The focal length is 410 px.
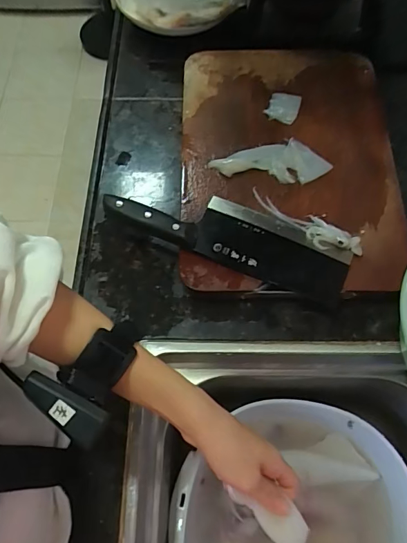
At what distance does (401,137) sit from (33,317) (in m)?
0.549

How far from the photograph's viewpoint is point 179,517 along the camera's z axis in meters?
0.474

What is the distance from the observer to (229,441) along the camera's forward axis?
12.53 inches

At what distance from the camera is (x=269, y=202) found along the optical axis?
0.507m

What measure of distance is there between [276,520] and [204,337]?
0.639 feet

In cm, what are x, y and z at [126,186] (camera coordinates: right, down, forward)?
(-10.1, -11.2, 54.9)

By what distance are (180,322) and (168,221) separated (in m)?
0.117

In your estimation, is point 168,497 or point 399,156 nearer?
point 168,497

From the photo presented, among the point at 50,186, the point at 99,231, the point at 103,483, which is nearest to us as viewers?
the point at 103,483

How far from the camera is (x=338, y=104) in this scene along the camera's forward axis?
582 mm

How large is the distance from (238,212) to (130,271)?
0.149 metres

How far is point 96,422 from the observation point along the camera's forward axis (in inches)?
12.16

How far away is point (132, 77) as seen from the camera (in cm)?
63.8

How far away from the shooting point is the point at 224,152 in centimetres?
53.3

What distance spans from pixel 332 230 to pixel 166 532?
0.401m

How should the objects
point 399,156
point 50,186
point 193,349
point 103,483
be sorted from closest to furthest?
point 103,483 < point 193,349 < point 399,156 < point 50,186

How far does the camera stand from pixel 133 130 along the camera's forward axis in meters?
0.593

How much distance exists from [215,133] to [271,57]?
16.1 centimetres

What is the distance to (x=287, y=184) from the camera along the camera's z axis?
523 millimetres

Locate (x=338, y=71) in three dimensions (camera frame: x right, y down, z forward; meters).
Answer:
(0.198, -0.292, 0.611)

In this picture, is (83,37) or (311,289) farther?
(83,37)

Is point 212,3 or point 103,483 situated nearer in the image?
point 103,483

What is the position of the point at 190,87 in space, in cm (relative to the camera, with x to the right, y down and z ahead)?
(-1.8, -25.7, 58.8)
